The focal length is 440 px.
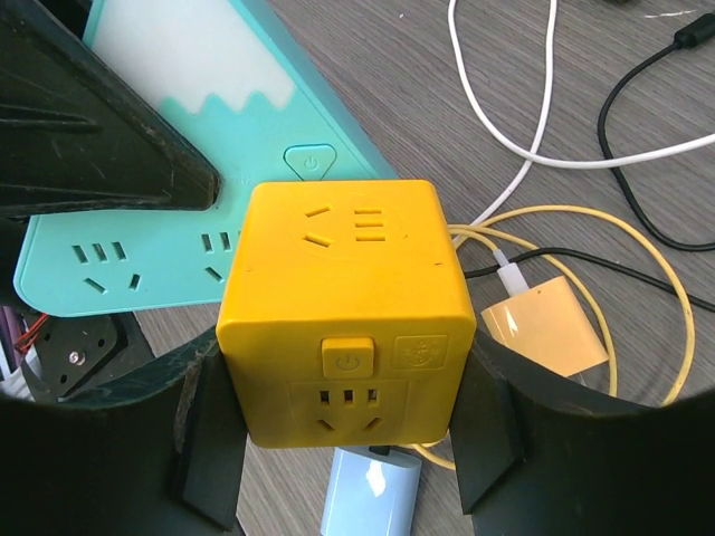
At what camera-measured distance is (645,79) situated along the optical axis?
236 mm

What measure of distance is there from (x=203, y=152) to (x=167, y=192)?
16 millimetres

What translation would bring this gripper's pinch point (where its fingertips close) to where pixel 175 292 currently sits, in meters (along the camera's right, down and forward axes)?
(-0.062, -0.009, 0.005)

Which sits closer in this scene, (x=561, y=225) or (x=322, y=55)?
(x=561, y=225)

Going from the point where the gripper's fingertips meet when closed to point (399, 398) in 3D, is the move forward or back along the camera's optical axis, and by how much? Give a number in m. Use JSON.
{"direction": "back", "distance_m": 0.038}

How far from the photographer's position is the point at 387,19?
30.8 centimetres

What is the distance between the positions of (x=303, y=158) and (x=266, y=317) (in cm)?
5.9

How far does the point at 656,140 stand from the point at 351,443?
22.1 centimetres

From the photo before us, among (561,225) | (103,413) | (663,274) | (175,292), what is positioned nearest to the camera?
(103,413)

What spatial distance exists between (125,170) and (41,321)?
29.3cm

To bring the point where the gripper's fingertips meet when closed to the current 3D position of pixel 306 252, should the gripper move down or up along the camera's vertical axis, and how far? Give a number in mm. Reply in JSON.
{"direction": "up", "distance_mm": 22}

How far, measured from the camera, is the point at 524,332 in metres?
0.198

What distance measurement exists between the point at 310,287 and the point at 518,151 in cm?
18.7

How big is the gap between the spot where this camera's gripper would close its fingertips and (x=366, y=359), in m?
0.050

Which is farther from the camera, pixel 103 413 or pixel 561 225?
pixel 561 225

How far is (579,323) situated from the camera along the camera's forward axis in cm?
19.2

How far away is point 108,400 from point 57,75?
0.262ft

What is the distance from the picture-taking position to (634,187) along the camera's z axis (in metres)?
0.224

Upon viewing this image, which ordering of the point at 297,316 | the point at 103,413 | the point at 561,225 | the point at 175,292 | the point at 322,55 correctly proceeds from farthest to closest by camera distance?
the point at 322,55, the point at 561,225, the point at 175,292, the point at 297,316, the point at 103,413

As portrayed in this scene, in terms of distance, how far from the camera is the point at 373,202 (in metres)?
0.125

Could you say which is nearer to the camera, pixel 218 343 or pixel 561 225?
pixel 218 343

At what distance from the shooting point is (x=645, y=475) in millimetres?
47

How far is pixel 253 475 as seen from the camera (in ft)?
0.841

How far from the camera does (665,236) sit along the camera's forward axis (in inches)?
8.27

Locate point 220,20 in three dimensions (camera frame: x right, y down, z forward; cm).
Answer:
(-3.5, -6.2, 10.9)

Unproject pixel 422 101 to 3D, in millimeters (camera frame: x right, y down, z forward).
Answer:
(41, -107, 280)

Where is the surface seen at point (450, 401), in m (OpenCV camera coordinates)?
(0.024, 0.035, 0.114)
